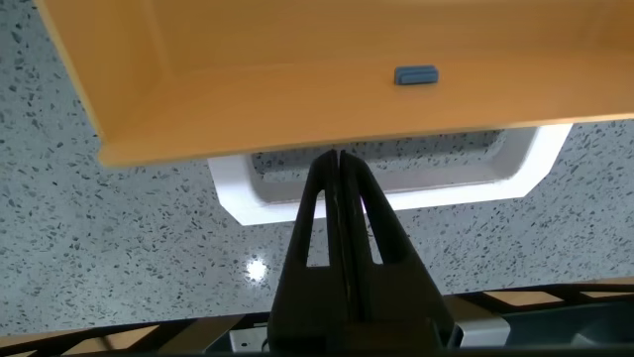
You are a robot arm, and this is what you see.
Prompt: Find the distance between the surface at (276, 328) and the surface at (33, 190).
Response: ~162 millimetres

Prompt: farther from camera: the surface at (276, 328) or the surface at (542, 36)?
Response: the surface at (542, 36)

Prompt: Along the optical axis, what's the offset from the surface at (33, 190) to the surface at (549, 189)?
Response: ~37 millimetres

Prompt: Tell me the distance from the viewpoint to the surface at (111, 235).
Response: ~178 millimetres

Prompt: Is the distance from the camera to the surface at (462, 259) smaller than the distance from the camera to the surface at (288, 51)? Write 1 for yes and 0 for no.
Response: 0

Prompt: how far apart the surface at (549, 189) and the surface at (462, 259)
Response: ~70 millimetres

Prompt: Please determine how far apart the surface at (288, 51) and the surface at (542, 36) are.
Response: ~109 millimetres

